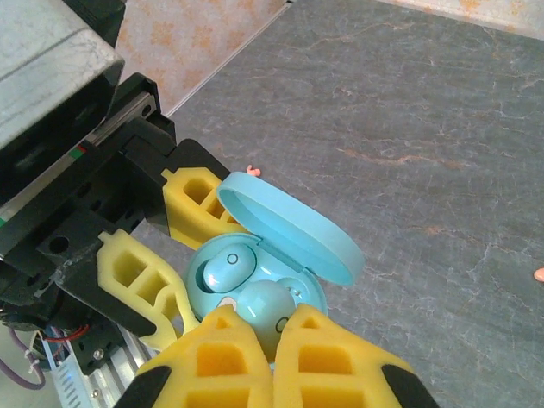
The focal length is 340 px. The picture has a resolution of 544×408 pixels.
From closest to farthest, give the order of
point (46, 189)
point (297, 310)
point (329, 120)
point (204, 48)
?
point (297, 310) → point (46, 189) → point (329, 120) → point (204, 48)

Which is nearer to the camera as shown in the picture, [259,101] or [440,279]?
[440,279]

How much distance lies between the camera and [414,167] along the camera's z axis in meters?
0.462

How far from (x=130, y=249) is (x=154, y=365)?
64 millimetres

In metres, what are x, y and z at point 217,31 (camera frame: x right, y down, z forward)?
(-0.125, -0.397, 0.768)

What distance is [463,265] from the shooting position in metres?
0.384

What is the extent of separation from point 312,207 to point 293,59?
1.098 ft

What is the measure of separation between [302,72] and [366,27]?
0.152 metres

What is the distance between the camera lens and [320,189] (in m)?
0.498

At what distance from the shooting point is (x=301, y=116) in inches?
22.79

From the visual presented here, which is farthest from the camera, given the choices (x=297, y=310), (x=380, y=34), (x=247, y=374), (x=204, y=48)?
(x=204, y=48)

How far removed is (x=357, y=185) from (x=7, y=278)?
420 millimetres

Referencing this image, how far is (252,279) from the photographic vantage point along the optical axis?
0.131m

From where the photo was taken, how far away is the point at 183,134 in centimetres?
66.6

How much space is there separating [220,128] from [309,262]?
54.0 cm

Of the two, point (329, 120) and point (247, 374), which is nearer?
point (247, 374)

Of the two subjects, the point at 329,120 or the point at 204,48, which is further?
the point at 204,48

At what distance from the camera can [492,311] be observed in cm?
35.4

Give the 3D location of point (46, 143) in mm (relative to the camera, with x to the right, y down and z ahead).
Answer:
(-57, -15, 84)

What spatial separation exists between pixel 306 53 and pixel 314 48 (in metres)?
0.018

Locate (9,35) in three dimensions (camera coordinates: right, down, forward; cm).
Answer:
(-5.3, -3.4, 6.7)

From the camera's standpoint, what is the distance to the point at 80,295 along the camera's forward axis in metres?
0.110

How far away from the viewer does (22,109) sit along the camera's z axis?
6.8 cm
